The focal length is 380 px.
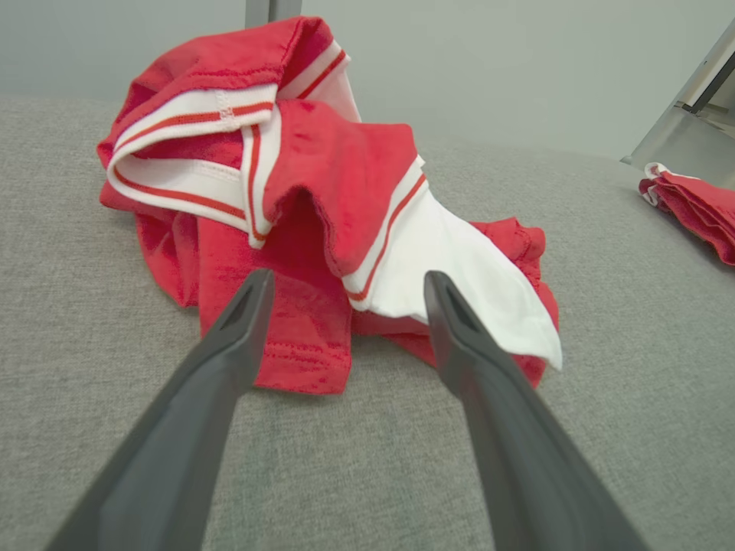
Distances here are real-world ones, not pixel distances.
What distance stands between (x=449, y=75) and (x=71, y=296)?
28.00 inches

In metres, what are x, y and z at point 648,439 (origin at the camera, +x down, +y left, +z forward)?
(0.082, -0.140, 0.194)

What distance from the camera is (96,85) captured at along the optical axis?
0.491 m

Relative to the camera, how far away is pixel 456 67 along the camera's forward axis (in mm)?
678

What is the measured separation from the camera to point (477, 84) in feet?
2.359

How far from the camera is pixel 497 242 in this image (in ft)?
0.738

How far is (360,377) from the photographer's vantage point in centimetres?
16.6

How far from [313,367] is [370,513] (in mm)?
55

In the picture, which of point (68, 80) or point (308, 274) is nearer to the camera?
point (308, 274)

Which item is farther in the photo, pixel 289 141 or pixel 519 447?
pixel 289 141

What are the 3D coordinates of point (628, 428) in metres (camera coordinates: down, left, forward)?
(0.077, -0.130, 0.194)

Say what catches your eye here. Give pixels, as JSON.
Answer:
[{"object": "garment", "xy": [306, 206]}]

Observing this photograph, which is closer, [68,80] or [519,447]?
[519,447]

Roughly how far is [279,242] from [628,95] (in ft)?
3.460

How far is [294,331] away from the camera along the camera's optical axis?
0.469 ft

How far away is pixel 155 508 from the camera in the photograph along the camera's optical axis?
5.4 centimetres

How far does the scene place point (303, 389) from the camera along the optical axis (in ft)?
0.464

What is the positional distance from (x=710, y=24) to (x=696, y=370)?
0.999 meters
